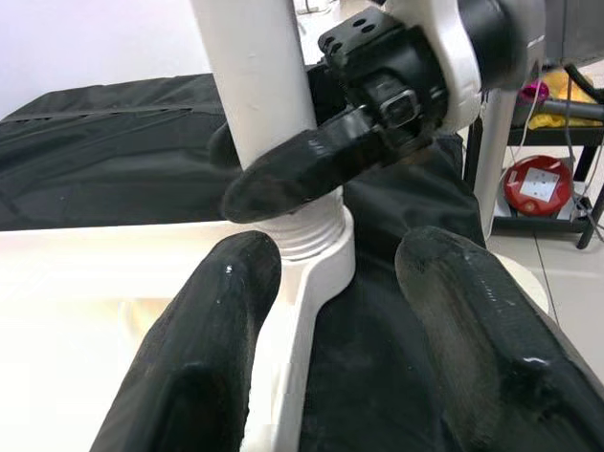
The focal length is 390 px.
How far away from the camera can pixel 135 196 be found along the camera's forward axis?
303mm

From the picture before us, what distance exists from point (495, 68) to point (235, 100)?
0.314 ft

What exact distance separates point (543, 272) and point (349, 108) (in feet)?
3.424

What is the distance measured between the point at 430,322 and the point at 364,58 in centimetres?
9.7

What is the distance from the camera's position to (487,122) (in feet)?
2.175

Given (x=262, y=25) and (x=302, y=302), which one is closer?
(x=262, y=25)

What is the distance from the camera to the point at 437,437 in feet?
0.489

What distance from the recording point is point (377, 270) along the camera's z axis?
21.4 cm

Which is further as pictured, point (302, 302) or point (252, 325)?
point (302, 302)

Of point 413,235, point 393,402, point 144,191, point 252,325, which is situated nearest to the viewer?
point 252,325

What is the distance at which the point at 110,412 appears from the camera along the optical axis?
0.061 metres

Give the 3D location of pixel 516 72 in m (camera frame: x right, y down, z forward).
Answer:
(0.079, -0.057, 0.140)

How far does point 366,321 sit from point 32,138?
0.429 meters

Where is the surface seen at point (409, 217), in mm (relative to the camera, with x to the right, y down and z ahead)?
(66, -6, 236)

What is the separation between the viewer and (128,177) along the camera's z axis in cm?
32.6

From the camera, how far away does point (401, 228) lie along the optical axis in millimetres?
228

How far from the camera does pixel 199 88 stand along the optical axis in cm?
46.8

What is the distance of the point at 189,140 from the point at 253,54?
0.249m

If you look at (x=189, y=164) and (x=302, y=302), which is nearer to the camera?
(x=302, y=302)

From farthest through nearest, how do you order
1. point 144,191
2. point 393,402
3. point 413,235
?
1. point 144,191
2. point 393,402
3. point 413,235

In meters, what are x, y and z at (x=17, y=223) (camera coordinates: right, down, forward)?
(-0.222, -0.002, 0.302)

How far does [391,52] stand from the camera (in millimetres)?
133

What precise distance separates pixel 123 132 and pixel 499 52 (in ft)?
1.217
